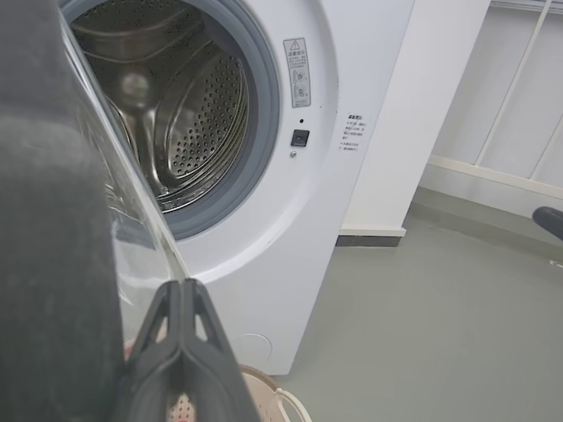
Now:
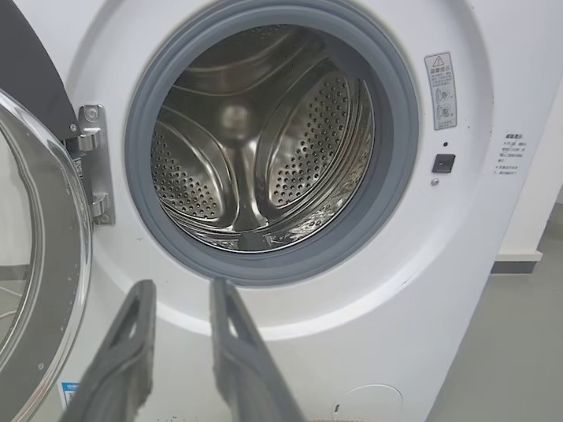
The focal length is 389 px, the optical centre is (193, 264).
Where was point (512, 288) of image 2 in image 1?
[378, 259]
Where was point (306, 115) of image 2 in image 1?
[203, 90]
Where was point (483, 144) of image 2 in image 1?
[330, 122]
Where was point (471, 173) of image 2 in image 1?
[321, 148]
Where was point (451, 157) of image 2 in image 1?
[306, 133]
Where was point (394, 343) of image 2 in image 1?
[263, 297]
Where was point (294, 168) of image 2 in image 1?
[191, 140]
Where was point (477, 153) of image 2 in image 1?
[326, 130]
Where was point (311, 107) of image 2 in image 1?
[207, 82]
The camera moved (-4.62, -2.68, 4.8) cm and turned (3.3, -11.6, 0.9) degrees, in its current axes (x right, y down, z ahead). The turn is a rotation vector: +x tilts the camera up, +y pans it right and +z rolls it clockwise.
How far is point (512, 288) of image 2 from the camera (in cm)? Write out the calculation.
Match in image 1: (378, 259)
Lens distortion: too large to triangulate
Estimated depth ~ 110.5 cm
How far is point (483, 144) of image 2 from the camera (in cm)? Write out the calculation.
Match in image 1: (330, 122)
Lens distortion: too large to triangulate
Estimated depth ~ 43.5 cm
